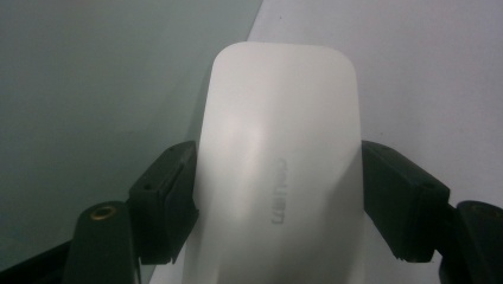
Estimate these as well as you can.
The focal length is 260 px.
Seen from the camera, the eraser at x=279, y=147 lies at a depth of 0.09 m.
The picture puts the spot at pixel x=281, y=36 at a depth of 0.14 m.
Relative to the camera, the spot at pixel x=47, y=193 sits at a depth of 0.13 m.
